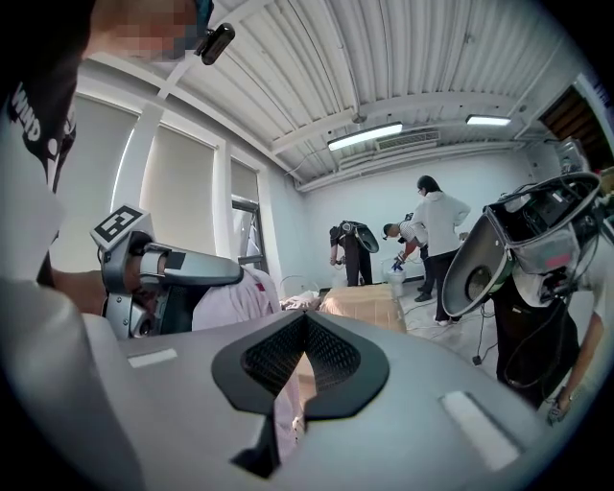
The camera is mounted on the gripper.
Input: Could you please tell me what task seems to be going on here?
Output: Handling fabric or clothing with hand-held grippers
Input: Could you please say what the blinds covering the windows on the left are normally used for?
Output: They are normally used to block sunlight and give privacy.
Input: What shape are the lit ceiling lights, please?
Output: Long and rectangular
Input: Next, the distance between the cloth at (231,299) and point (311,231). (in meters) Answer in JSON.
Output: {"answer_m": 3.23}
